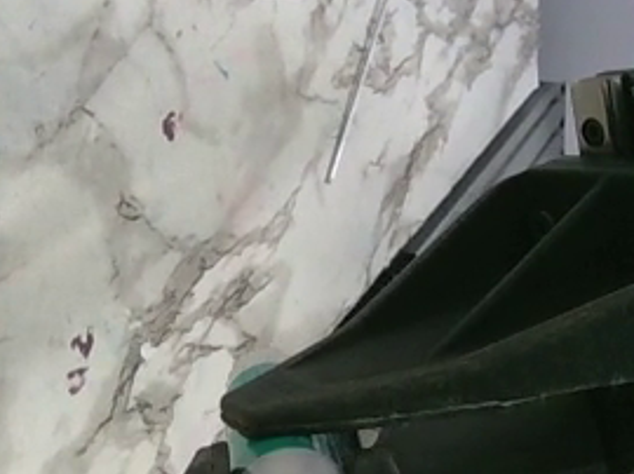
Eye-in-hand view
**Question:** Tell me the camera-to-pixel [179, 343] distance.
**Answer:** It's about 13.3 inches away.

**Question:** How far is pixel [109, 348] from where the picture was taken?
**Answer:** Its depth is about 11.8 inches.

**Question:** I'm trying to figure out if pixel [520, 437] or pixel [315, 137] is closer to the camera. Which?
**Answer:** Pixel [520, 437] is nearer.

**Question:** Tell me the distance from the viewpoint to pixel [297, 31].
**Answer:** Somewhere near 15.2 inches.

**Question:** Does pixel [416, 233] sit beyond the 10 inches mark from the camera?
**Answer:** Yes.

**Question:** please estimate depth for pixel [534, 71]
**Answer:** About 28.3 inches from the camera.

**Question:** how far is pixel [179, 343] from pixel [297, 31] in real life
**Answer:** 5.4 inches or so.

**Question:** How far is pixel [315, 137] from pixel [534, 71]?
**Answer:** roughly 14.1 inches

